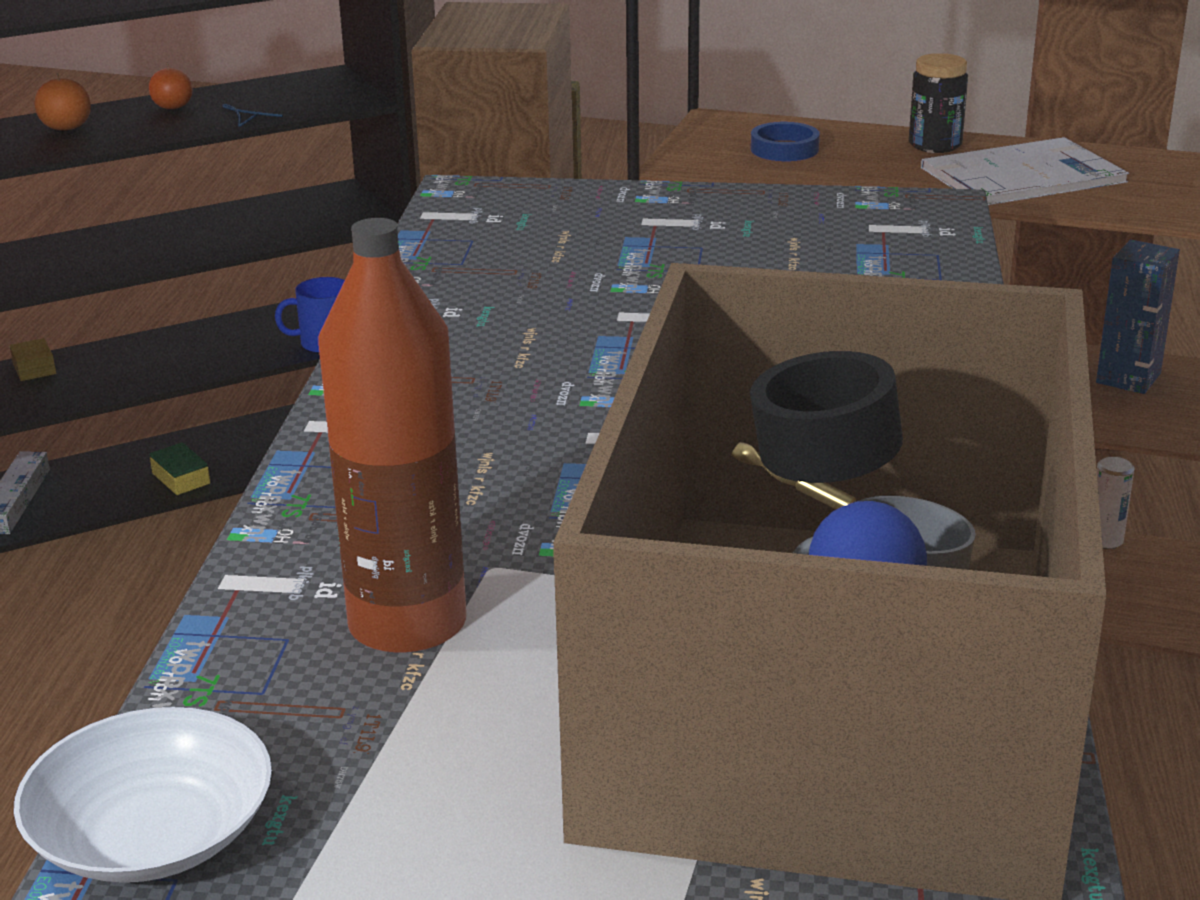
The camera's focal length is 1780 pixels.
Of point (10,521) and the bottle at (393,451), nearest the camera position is the bottle at (393,451).
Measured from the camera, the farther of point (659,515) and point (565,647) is point (659,515).
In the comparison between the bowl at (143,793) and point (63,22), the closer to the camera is the bowl at (143,793).
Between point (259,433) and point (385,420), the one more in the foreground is point (385,420).
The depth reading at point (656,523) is 1.3 m.
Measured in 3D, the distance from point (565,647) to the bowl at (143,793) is 0.3 m.
